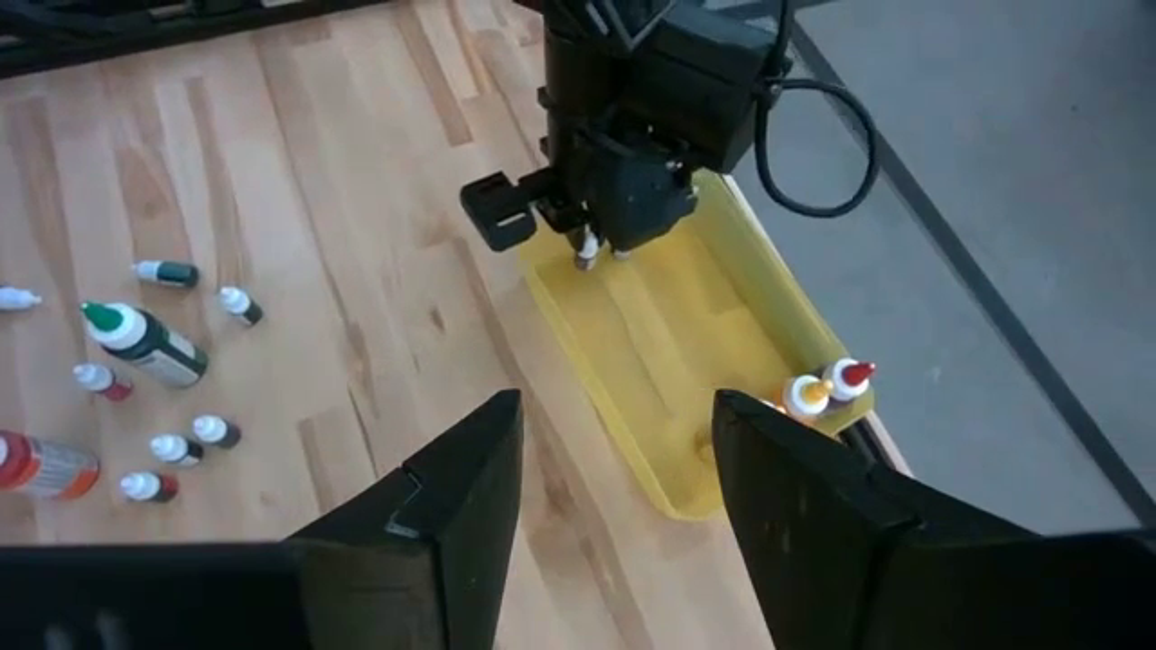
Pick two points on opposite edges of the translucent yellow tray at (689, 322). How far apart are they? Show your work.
Actual size ~ 20.0 cm
Edges: (591, 395), (788, 270)
Size in the image = sqrt((788 - 591)**2 + (395 - 270)**2) = 233 px
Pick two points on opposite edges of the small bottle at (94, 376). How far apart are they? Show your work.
Actual size ~ 4.0 cm
Edges: (75, 368), (129, 393)
Size in the image = sqrt((129 - 75)**2 + (393 - 368)**2) = 60 px
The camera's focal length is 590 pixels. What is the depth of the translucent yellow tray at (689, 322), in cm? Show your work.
Depth = focal length * actual size / size in the image = 590 * 20.0 / 233 = 50.6 cm
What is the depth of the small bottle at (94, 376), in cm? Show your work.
Depth = focal length * actual size / size in the image = 590 * 4.0 / 60 = 39.3 cm
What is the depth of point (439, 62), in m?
0.603
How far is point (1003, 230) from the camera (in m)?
1.697
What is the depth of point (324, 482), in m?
0.437
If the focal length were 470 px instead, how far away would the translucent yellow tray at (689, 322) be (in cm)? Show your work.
Depth = focal length * actual size / size in the image = 470 * 20.0 / 233 = 40.3 cm
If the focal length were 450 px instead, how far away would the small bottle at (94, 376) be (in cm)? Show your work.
Depth = focal length * actual size / size in the image = 450 * 4.0 / 60 = 30.0 cm
